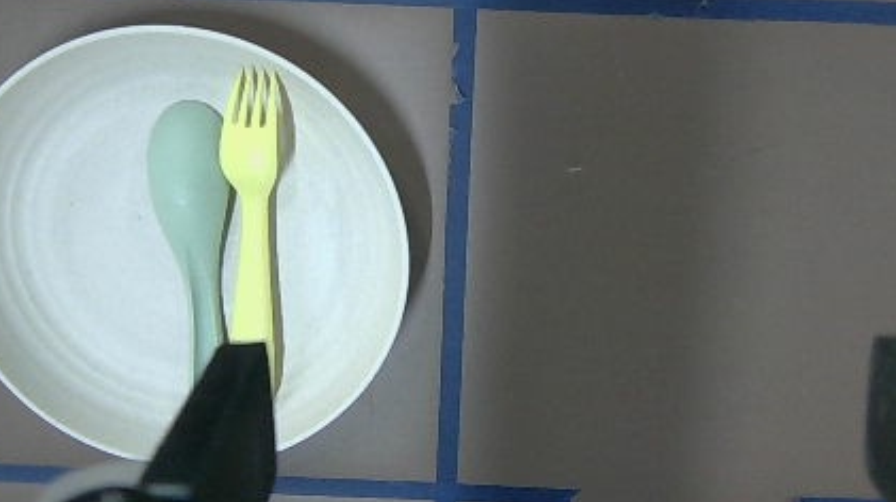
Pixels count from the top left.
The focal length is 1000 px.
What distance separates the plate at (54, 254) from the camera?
44.2 centimeters
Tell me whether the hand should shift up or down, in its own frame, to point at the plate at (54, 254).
down
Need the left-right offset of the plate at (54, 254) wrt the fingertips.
21.4 centimeters left
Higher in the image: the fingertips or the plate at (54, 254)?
the plate at (54, 254)
